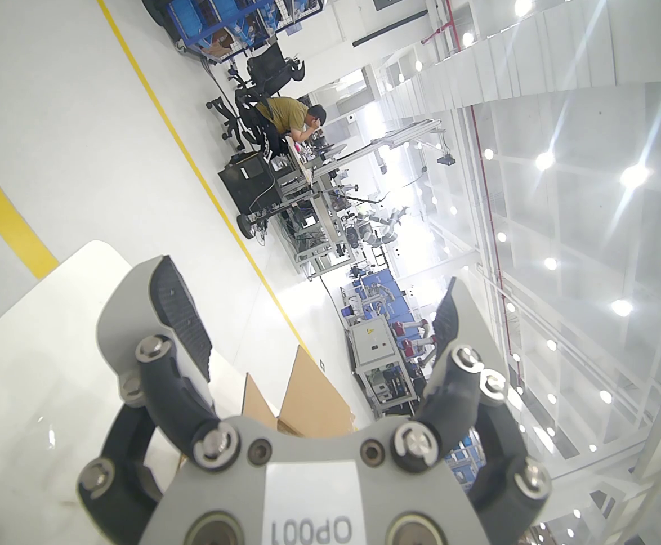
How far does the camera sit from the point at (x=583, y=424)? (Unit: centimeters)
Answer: 538.4 centimeters
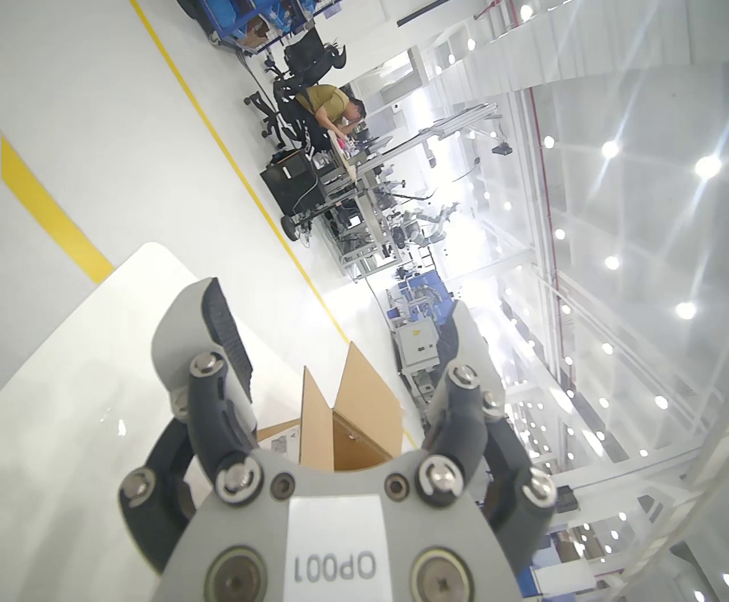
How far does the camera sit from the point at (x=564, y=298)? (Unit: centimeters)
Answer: 599.8 centimeters
